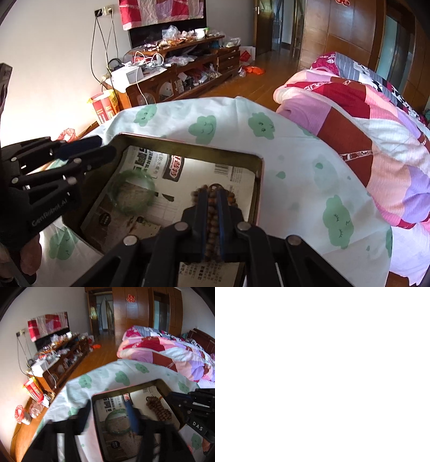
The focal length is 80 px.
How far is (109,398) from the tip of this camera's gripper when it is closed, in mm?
72

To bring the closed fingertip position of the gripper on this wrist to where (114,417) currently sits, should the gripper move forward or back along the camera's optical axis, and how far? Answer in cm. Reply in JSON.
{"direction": "forward", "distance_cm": 4.6}

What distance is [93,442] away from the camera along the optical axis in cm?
13.3

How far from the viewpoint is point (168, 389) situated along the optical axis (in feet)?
0.569

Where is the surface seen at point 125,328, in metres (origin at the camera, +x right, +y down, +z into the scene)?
(0.571, -1.742, 2.398)

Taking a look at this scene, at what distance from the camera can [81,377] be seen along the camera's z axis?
0.270 meters

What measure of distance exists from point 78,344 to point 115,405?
154.2cm

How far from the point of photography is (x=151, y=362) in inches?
17.03

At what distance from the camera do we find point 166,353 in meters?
0.528

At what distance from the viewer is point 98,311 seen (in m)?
2.835

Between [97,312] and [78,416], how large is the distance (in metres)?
4.054

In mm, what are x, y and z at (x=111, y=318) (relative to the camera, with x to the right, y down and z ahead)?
(156, -2910, 3134)

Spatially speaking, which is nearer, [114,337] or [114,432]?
[114,432]

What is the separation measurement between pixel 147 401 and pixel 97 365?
4.417ft

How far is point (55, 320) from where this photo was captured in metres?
0.909

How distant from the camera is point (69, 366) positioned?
1285 mm

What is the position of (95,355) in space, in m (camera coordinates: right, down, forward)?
(-0.292, -0.522, 1.744)

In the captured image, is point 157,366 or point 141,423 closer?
point 141,423

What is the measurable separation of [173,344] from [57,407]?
0.928 meters

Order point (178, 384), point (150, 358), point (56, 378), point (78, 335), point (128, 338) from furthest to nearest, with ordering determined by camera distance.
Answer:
point (78, 335) > point (56, 378) > point (128, 338) > point (150, 358) > point (178, 384)

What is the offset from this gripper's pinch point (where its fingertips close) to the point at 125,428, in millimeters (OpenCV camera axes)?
(38, 71, 23)

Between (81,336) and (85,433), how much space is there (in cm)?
175.0

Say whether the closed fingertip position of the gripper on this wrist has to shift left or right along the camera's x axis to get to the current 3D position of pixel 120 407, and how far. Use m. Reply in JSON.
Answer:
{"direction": "right", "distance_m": 0.029}

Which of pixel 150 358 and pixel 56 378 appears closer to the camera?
pixel 150 358

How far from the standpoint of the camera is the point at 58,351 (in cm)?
102.7

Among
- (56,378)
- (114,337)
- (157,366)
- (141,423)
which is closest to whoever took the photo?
(141,423)

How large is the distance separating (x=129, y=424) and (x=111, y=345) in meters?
2.330
